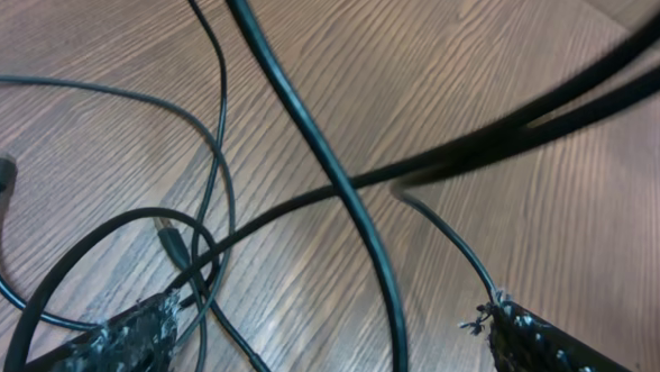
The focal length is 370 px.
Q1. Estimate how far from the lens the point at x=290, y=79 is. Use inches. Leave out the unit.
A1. 14.1

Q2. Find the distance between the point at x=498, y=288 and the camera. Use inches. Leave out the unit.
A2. 12.7

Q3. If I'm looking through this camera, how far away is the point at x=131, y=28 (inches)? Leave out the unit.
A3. 13.1

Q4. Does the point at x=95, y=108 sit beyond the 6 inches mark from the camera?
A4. Yes.

